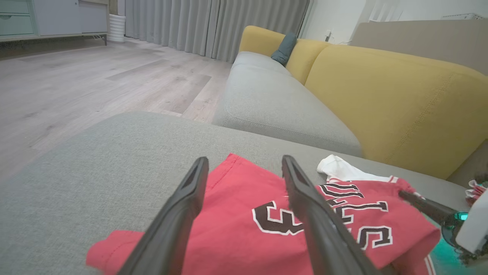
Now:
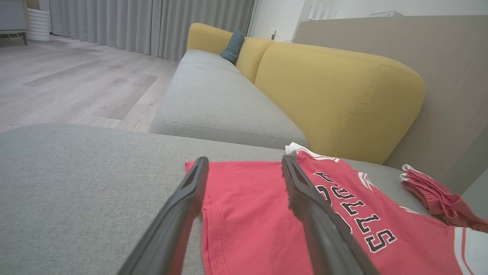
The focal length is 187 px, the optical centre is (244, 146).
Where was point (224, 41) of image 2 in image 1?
[276, 43]
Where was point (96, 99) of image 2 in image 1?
[161, 94]
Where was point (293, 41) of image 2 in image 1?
[350, 43]
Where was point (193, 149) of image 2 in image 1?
[258, 142]
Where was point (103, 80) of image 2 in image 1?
[166, 77]
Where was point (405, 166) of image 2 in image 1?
[472, 182]
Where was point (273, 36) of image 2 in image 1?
[327, 38]
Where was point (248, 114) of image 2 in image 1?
[302, 115]
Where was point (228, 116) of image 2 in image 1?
[284, 116]
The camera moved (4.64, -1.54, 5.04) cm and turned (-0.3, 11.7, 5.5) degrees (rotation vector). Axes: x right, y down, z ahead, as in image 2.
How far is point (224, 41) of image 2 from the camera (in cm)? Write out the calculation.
Match in image 1: (276, 43)
Lens distortion: small
With the camera's turn undone = (276, 43) rotated by (0.3, -11.7, -5.5) degrees = (228, 42)
Disparity in x = 228 − 224 = 4 px, too small to triangulate
Depth ≈ 243.0 cm
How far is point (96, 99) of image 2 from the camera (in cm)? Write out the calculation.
Match in image 1: (161, 94)
Lens distortion: small
With the camera's turn undone = (161, 94) rotated by (0.3, -11.7, -5.5) degrees = (104, 97)
Disparity in x = 104 − 96 = 8 px, too small to triangulate
Depth ≈ 123.5 cm
